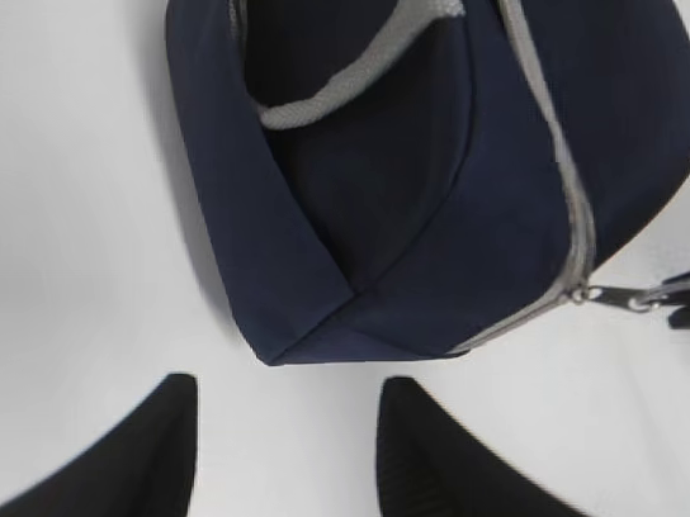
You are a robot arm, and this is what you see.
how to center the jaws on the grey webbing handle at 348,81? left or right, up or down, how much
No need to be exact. Right by 2 cm, then up by 6 cm
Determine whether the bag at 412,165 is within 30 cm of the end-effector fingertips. Yep
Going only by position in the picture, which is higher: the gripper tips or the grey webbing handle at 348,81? The grey webbing handle at 348,81
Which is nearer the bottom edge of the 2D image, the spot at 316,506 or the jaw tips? The spot at 316,506
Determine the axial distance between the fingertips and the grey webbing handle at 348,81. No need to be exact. Around 13 cm
